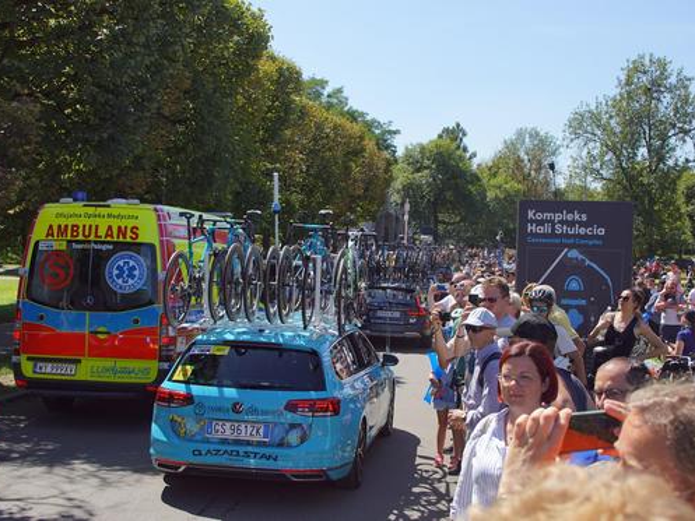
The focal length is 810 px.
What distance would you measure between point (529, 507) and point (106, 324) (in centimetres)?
946

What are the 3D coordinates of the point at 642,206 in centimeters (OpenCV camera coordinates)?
(1680, -311, 4535)

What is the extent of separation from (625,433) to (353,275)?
890cm

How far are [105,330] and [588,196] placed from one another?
1919 inches

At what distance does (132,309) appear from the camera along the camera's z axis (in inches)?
399

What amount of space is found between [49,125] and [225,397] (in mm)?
8240

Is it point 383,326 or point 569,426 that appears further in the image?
point 383,326

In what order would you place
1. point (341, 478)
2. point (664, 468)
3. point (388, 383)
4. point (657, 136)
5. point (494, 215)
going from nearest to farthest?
point (664, 468), point (341, 478), point (388, 383), point (657, 136), point (494, 215)

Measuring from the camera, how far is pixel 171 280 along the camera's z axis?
30.2 ft

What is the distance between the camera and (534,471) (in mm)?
1464

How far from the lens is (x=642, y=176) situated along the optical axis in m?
45.7

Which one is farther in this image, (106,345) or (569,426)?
(106,345)

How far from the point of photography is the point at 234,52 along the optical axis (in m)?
22.7

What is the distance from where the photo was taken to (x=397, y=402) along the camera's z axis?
41.4 feet

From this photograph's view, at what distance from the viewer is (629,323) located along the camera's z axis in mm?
8401

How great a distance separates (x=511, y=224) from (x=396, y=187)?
17167 mm

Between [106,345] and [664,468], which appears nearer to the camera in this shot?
[664,468]

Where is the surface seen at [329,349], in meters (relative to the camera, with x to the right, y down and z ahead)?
(-0.17, 0.83, 7.52)

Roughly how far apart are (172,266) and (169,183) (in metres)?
11.5

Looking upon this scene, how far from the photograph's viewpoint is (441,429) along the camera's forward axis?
873 cm

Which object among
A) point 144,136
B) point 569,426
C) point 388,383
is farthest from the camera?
point 144,136

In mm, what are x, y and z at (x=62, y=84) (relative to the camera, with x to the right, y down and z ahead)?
(-4620, -2857, 13293)

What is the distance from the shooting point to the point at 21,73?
12398 mm
